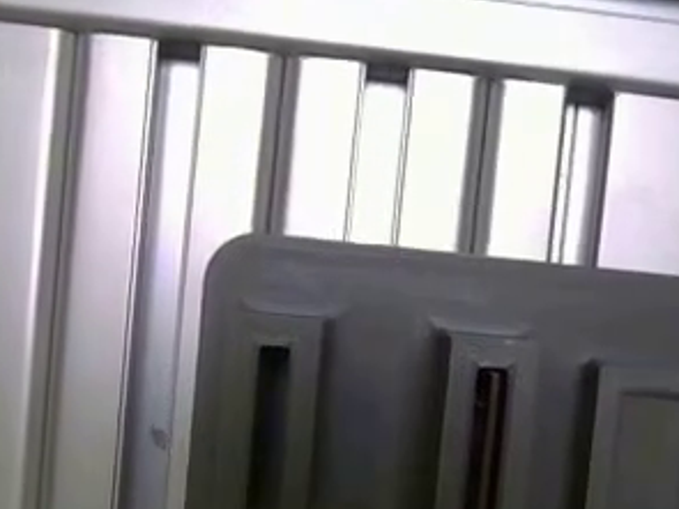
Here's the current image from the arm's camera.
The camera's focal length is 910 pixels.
1. What's the distance to point column 37, row 289 from the camera position? Use cm. Tell me briefly.
Depth: 17.9 cm.
2. What's the depth to point column 569, row 397? Use cm. Tell me briefly.
Close to 16.6 cm.
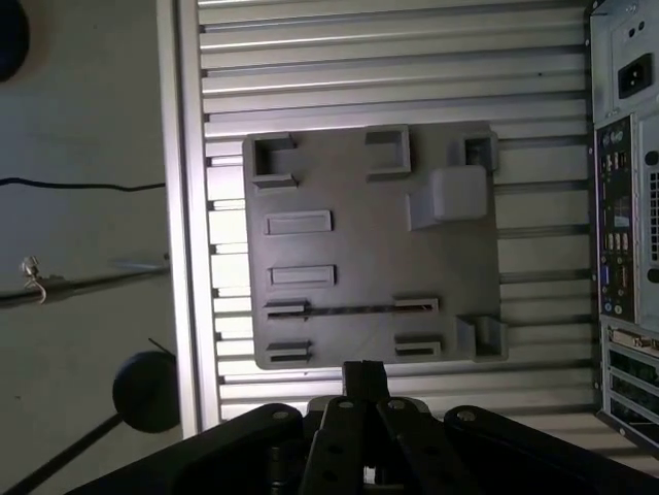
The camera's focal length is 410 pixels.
3. What's the distance to point column 155, row 418 from the camera position? Use cm. Tell me briefly.
Depth: 117.0 cm.
4. What's the depth to the grey tray at column 371, row 249? Use cm. Tell me briefly.
Close to 35.4 cm.
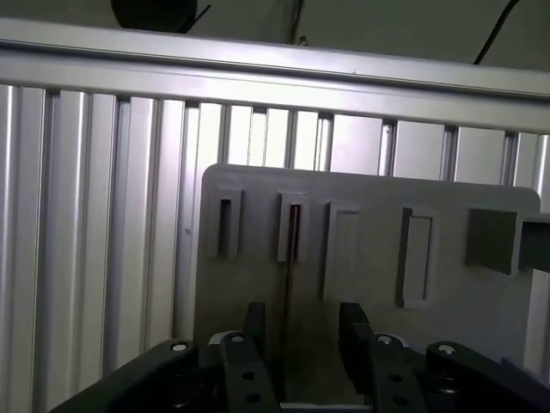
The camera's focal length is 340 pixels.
5. What's the distance to the grey tray at column 369, row 189 from the camera position? Use cm. Tell me briefly.
Depth: 19.8 cm.
6. What's the depth to point column 302, row 187? Use cm. Tell me briefly.
Close to 19.5 cm.
